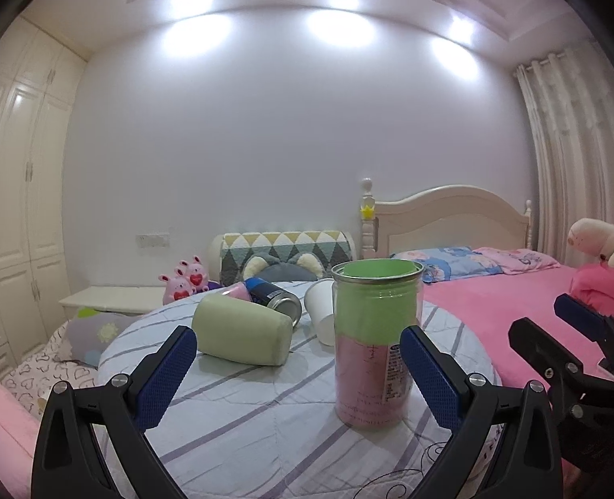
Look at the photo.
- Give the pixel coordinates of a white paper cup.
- <322, 313>
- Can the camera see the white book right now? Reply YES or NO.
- NO.
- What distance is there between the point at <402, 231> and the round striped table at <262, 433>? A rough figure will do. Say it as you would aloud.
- One thousand four hundred ten millimetres.
